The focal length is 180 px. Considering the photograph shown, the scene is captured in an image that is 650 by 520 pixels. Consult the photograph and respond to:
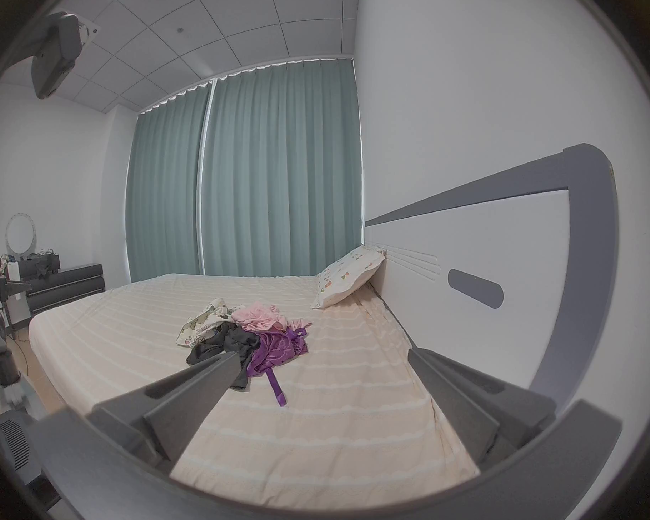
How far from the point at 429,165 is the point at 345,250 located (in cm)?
147.5

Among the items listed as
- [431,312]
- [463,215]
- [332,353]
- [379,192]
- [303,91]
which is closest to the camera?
[463,215]

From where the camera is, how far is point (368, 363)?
1.567ft

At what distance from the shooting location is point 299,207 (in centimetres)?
180.8

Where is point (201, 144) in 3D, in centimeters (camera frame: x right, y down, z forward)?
(-144.9, -137.7, 171.1)

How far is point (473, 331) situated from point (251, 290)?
3.893 ft

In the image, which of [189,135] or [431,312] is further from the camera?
[189,135]

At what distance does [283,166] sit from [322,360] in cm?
181.2

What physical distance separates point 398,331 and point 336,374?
290 millimetres

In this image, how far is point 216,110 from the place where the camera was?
1.659 m

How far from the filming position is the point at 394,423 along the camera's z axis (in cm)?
27.8

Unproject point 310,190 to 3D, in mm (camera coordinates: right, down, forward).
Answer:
(-146, -695, 1786)

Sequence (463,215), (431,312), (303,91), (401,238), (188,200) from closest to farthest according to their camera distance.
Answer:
1. (463,215)
2. (431,312)
3. (401,238)
4. (303,91)
5. (188,200)

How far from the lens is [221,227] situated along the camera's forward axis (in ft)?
6.101

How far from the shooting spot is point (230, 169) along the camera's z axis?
176.4cm

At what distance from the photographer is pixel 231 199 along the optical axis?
1.811 meters

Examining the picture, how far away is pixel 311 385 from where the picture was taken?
0.399 meters

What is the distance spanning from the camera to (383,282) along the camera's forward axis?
0.890 metres

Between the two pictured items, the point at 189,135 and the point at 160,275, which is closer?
the point at 189,135

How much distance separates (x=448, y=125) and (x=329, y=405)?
0.673 meters

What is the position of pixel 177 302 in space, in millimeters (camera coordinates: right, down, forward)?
(-858, 246, 878)

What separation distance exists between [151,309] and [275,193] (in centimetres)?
147.5

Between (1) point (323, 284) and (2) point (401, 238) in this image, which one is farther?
(1) point (323, 284)
